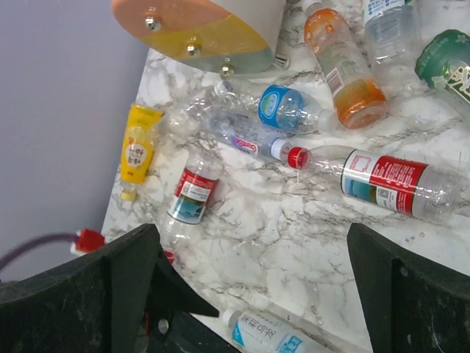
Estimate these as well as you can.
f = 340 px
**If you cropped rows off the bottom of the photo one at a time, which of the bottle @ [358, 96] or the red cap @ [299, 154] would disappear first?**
the red cap

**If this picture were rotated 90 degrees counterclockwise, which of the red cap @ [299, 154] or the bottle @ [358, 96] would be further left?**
the bottle

